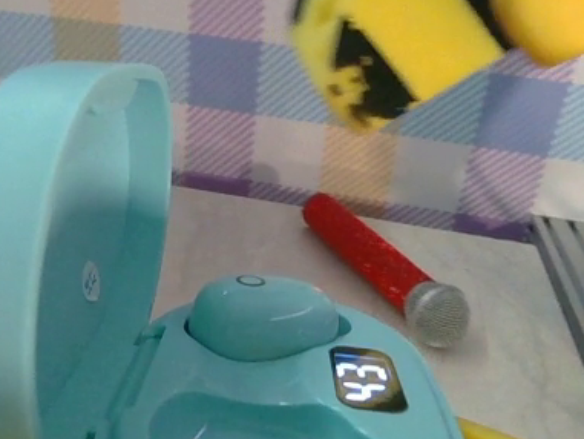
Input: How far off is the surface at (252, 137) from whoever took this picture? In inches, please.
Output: It's about 29.9 in away.
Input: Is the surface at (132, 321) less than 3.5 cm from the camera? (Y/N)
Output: N
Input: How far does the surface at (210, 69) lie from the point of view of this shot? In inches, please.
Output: Depth: 28.7 in.
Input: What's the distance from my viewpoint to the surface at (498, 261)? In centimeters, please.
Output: Maybe 63.2 cm.
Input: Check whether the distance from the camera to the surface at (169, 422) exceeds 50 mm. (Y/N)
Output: Y
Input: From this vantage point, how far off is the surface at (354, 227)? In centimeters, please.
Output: Maybe 58.6 cm.
